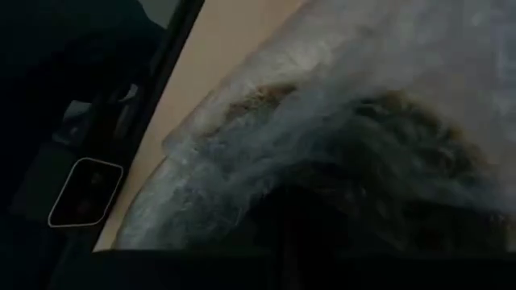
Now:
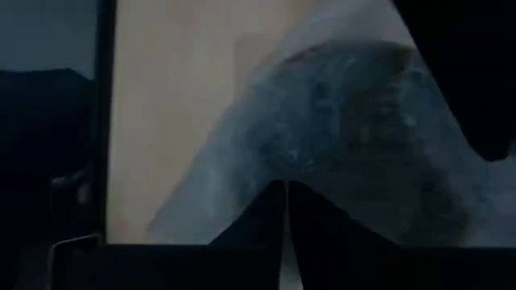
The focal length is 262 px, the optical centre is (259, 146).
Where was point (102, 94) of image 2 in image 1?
[179, 24]
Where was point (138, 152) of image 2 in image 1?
[195, 97]
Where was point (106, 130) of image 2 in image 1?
[170, 62]
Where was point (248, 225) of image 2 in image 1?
on the gripper
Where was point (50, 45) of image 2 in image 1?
out of view
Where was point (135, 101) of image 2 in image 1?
[211, 44]
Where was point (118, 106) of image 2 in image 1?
[191, 42]
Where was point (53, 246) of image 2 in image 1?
[78, 157]
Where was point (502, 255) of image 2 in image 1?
on the gripper
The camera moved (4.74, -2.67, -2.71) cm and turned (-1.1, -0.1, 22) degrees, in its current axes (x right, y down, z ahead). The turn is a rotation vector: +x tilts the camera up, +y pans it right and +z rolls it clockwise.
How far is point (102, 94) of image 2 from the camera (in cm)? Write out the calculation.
Match in image 1: (179, 24)
Lens distortion: small
Without the rotation = (179, 24) rotated by (1.1, 0.1, -22) degrees = (138, 57)
Disparity in y = 57 − 94 = -37 px
Pixels from centre = 57 − 146 = -89 px
Depth = (focal length × move down − pixels from centre × move ahead) / disparity = (262 × (-2.67) − (-89) × (-2.71)) / (-37) = (-699.54 − 241.19) / (-37) = -940.73 / (-37) = 25.4 cm
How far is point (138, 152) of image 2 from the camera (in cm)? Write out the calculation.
Match in image 1: (195, 97)
Lens distortion: small
Without the rotation = (195, 97) rotated by (1.1, 0.1, -22) degrees = (181, 119)
Disparity in x = 181 − 138 = 43 px
Pixels from centre = 181 − 259 = -78 px
Depth = (focal length × move right − pixels from centre × move ahead) / disparity = (262 × 4.74 − (-78) × (-2.71)) / 43 = (1241.88 − 211.38) / 43 = 1030.5 / 43 = 24.0 cm
